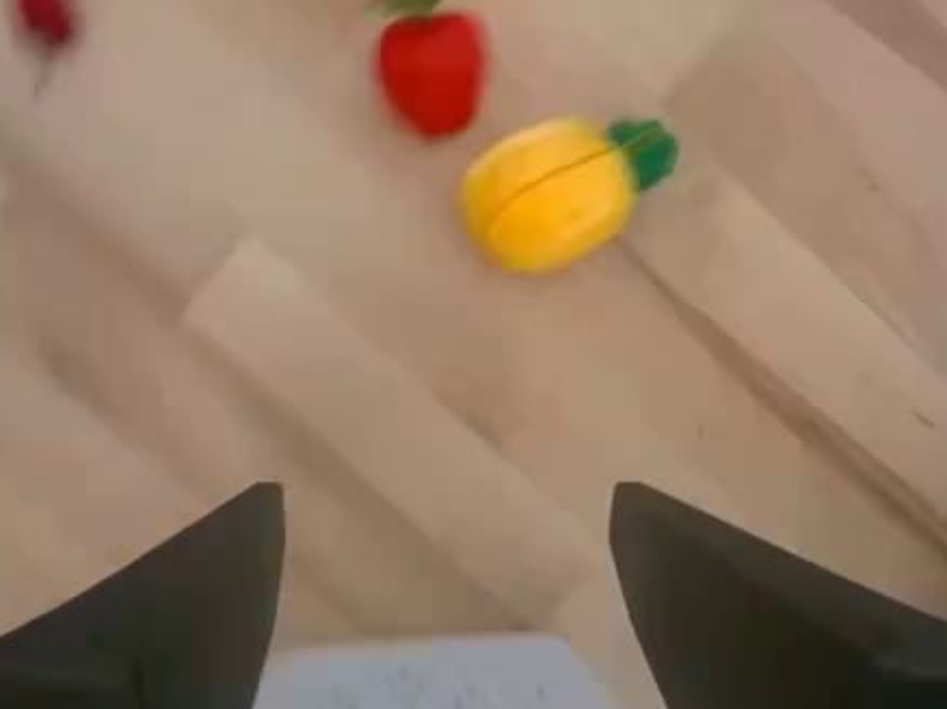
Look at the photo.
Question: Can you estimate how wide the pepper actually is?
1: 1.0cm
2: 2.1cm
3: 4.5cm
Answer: 3

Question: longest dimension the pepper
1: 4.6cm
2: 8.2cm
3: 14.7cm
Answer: 2

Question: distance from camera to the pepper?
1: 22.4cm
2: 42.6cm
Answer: 1

